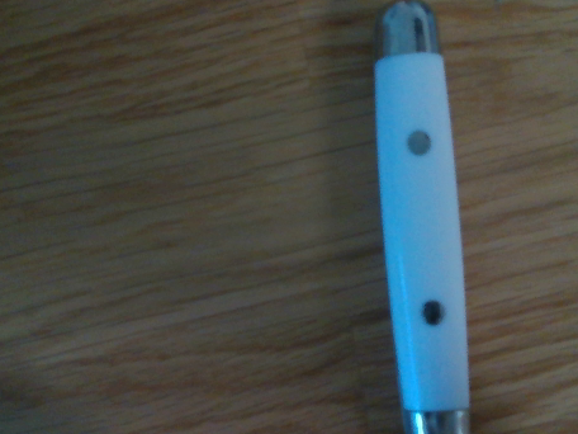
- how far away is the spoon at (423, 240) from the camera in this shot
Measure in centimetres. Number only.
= 14.7
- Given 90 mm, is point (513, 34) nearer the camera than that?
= no
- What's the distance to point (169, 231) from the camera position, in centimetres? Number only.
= 15.9
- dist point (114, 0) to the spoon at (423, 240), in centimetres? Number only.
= 8.3
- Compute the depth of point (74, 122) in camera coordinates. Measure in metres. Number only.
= 0.161
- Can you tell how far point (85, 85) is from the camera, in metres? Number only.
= 0.162
